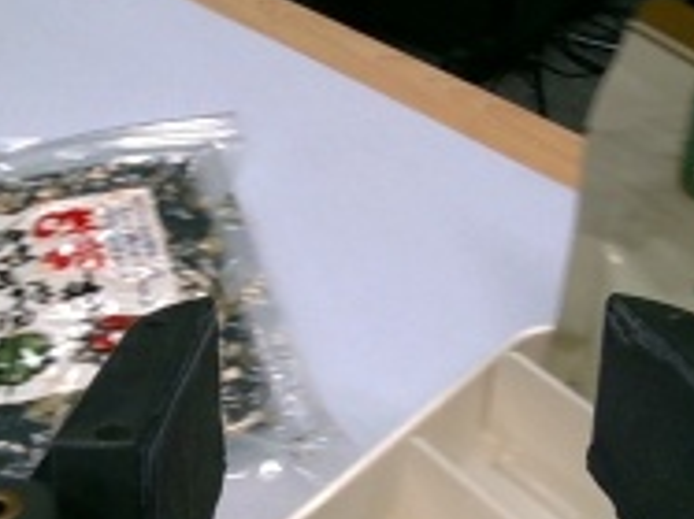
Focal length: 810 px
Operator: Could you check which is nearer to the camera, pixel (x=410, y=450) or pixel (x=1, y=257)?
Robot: Pixel (x=410, y=450)
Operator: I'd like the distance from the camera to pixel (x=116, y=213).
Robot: Approx. 38.1 cm
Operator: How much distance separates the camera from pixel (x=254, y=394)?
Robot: Approx. 30.7 cm
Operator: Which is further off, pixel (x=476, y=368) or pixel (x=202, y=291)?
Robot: Pixel (x=202, y=291)
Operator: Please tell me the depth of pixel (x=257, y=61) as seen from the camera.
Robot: Approx. 51.7 cm
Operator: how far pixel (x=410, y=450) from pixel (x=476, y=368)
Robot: Approx. 3.7 cm
